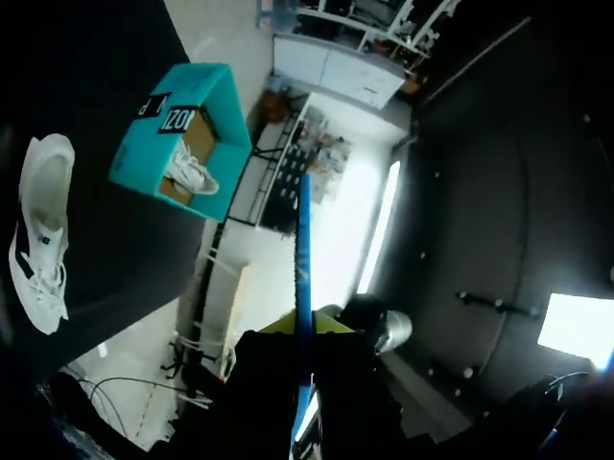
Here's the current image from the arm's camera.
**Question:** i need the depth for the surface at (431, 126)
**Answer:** approximately 287 cm

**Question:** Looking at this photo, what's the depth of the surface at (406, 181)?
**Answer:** approximately 308 cm

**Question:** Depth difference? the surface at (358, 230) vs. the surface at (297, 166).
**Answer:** approximately 45 cm

